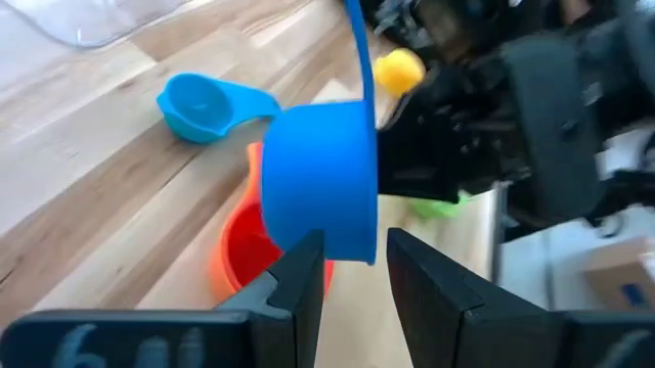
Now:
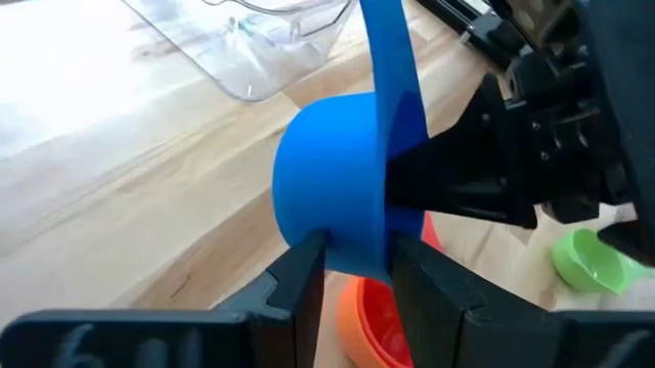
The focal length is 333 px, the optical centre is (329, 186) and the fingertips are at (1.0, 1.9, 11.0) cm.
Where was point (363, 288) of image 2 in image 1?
[228, 232]
